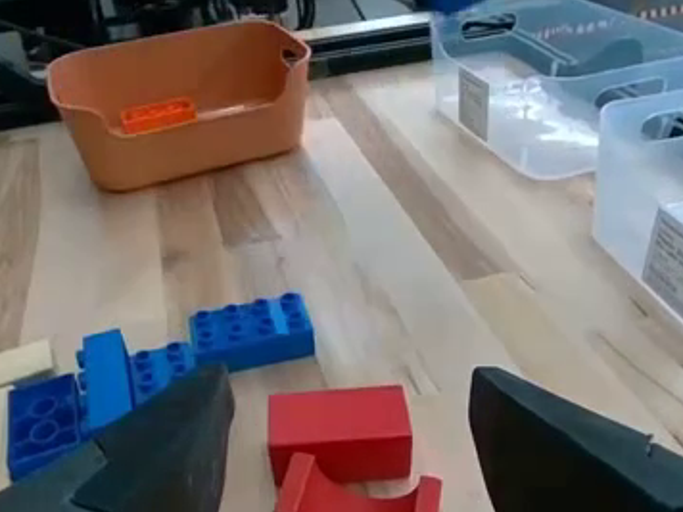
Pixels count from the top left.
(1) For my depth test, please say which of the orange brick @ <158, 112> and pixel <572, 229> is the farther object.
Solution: the orange brick @ <158, 112>
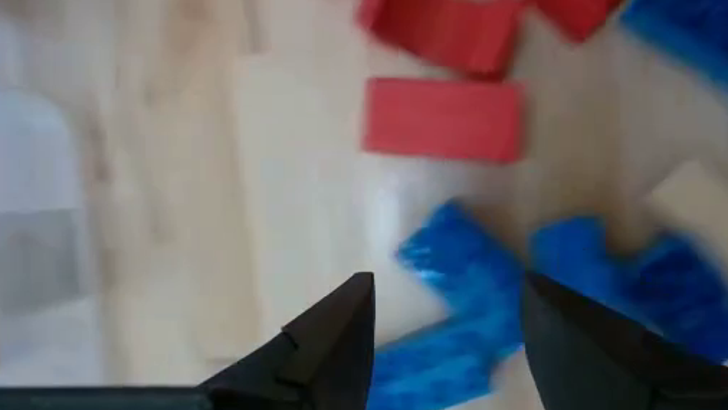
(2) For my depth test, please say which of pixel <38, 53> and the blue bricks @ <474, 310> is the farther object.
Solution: pixel <38, 53>
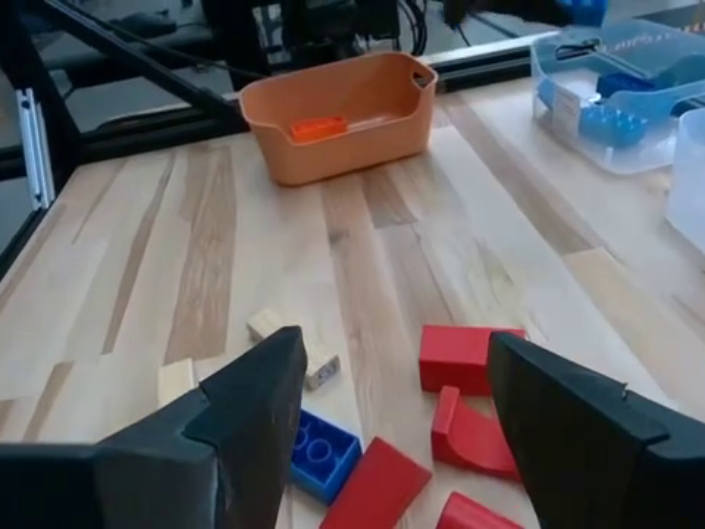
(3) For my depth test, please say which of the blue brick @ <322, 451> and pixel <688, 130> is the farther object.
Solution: pixel <688, 130>
